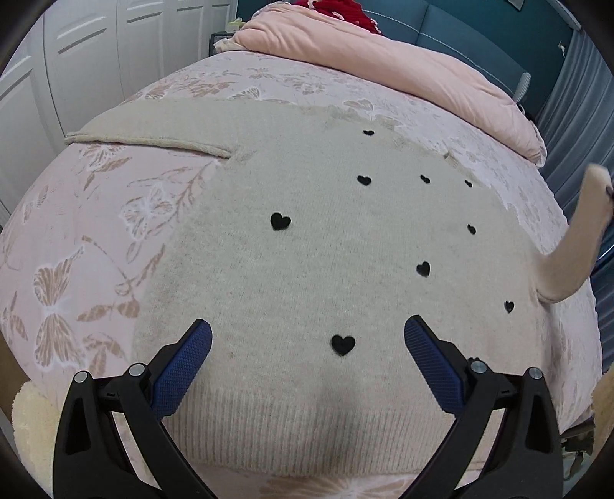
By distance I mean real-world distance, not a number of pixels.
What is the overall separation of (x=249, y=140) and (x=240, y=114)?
0.299 feet

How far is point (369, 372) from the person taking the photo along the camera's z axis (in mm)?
164

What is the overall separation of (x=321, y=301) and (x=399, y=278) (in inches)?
3.36

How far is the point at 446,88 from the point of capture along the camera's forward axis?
0.659m

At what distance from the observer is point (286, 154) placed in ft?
0.945

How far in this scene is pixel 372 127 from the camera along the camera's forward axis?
0.381 m

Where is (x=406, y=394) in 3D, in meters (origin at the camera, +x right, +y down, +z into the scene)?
(0.083, 0.120, 0.156)

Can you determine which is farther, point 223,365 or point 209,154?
point 209,154

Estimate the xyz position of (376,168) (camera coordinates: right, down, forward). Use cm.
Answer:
(9.9, -11.5, 31.0)

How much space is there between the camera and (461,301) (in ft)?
0.719

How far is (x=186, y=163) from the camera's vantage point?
25.8cm

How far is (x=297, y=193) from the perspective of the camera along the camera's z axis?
25.2 cm

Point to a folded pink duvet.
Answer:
(384, 61)

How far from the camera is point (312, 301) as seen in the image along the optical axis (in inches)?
7.46

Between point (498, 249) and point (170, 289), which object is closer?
point (170, 289)

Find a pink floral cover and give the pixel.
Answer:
(77, 250)

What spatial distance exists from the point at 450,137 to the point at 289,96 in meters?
0.458

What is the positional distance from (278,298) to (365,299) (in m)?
0.076

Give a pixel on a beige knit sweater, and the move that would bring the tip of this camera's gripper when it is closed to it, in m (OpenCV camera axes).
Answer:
(307, 250), offset (0.001, -0.034, 0.085)

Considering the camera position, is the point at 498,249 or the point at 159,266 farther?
the point at 498,249
